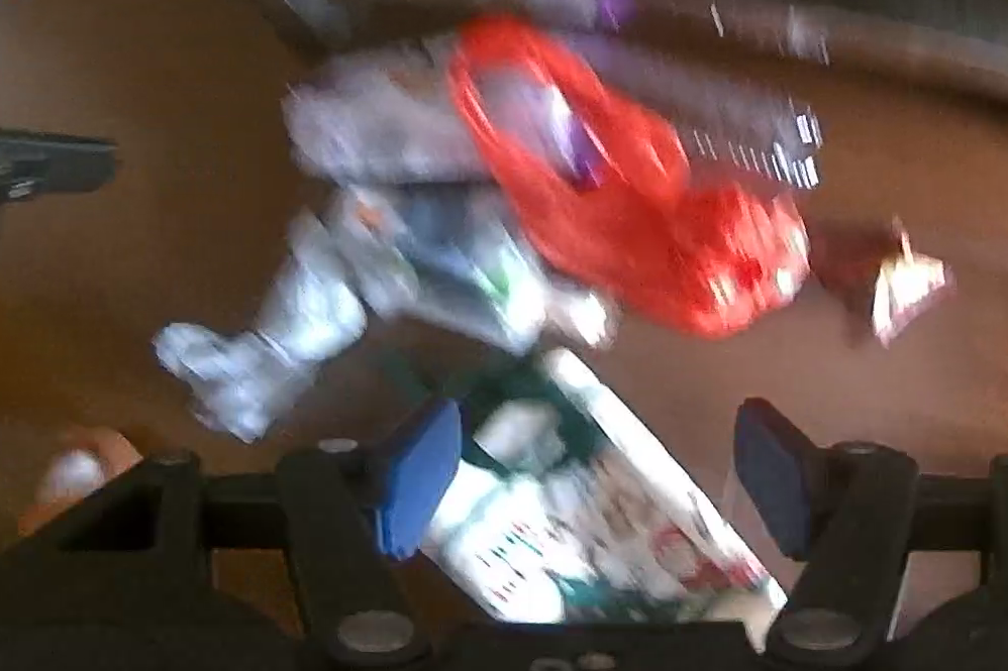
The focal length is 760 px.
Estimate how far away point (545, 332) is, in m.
0.408
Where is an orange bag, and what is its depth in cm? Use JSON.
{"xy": [703, 259], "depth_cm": 36.2}
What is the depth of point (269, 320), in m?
0.400
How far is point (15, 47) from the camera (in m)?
0.510
